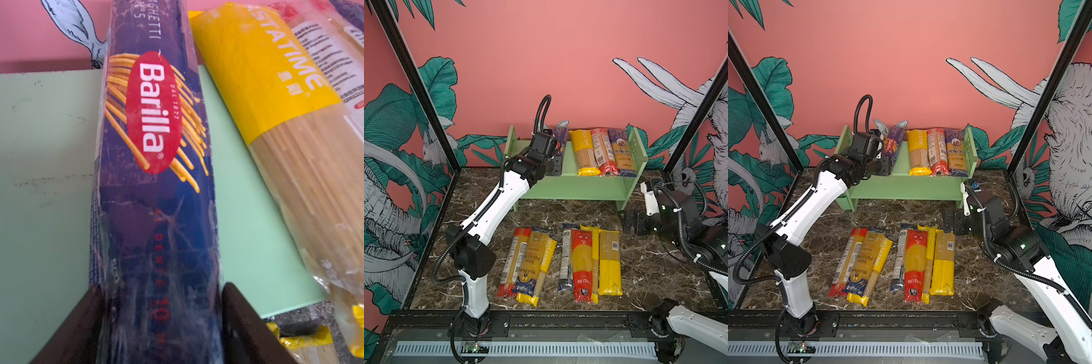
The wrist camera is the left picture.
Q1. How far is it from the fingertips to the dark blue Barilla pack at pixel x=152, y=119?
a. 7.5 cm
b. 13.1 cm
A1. a

